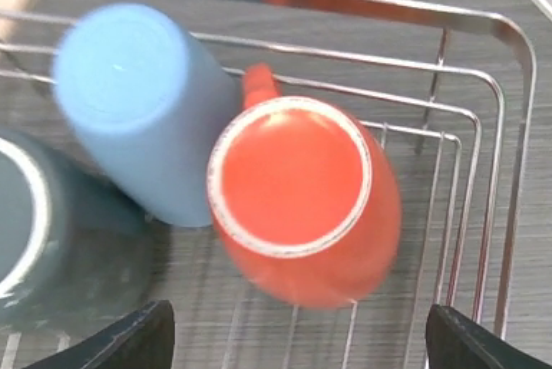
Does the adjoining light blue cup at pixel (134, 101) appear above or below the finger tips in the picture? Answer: Above.
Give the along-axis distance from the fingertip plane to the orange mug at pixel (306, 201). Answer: Around 52 mm.
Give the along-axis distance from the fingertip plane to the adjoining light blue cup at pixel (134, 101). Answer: Around 87 mm.
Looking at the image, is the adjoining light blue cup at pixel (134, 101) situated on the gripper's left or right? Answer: Left.
